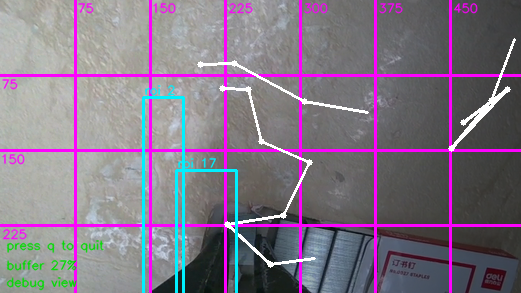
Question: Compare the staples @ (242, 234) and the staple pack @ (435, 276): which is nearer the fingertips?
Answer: the staples

